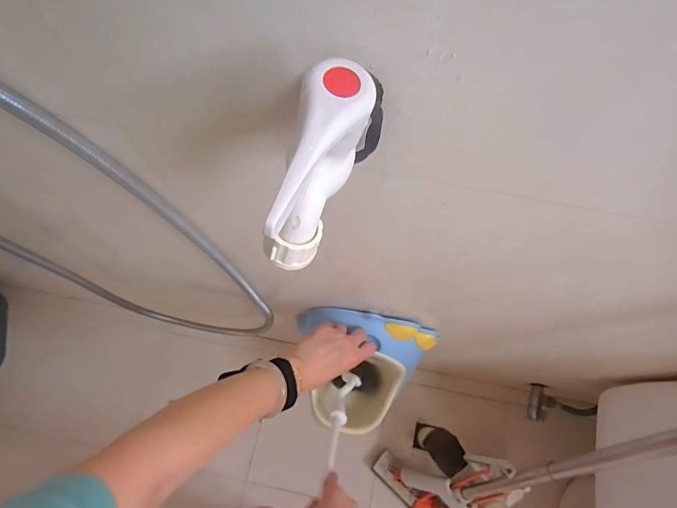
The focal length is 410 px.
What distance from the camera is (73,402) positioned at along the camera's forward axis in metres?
1.066

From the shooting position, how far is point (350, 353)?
22.14 inches

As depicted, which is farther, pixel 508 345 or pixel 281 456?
pixel 281 456

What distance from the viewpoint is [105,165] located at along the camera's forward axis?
32.5 centimetres

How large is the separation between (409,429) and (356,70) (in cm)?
98.7

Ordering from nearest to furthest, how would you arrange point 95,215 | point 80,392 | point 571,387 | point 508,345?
1. point 95,215
2. point 508,345
3. point 571,387
4. point 80,392

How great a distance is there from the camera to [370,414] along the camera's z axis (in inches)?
28.68

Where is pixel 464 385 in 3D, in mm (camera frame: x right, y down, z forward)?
(297, 307, 964)

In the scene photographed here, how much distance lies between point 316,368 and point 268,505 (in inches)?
24.04

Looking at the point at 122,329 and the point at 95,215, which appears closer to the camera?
the point at 95,215

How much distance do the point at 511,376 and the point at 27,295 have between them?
3.935 ft

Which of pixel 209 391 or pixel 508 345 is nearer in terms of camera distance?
pixel 209 391

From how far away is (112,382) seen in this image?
3.504 feet

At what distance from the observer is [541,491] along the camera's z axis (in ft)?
3.060

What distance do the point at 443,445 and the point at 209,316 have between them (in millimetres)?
509

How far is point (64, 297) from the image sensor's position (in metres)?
1.072

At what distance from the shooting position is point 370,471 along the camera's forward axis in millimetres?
939

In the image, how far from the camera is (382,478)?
0.919 meters

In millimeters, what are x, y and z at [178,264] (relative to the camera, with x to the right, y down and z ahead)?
(-257, 17, 672)

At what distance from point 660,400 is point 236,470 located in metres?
0.844

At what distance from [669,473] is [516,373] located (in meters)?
0.378

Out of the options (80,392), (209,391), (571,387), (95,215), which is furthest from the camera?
(80,392)

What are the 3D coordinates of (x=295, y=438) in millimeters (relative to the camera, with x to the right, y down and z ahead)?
(-101, 440, 994)
